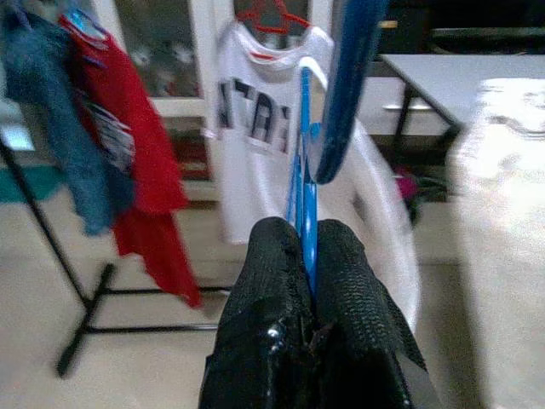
- How far away does the lettered white T-shirt at x=256, y=136 sit from the point where this was shot? (Unit: centimetres)
- About 74.2 cm
- How far is the spot at x=228, y=98 from where the picture was taken? (Unit: centimetres)
- About 73.3 cm
- what depth is the spot at x=260, y=106 at
(Unit: centimetres)
- About 69.4 cm
- Which is at a greater distance from the camera, the spot at x=18, y=395 or the spot at x=491, y=191?
- The spot at x=18, y=395
- Judge whether the spot at x=298, y=296 lies more than 4.6 cm away from the camera. (yes/no)
- Yes
- What's the z-distance of the spot at x=57, y=371 from the camera? (Unit: centimetres)
- About 88.2 cm
